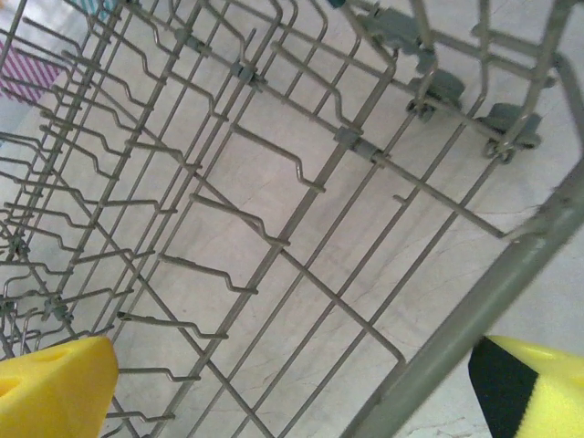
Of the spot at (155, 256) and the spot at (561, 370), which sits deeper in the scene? The spot at (155, 256)
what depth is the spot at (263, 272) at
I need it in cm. 29.4 cm
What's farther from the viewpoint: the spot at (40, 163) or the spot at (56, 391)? The spot at (40, 163)
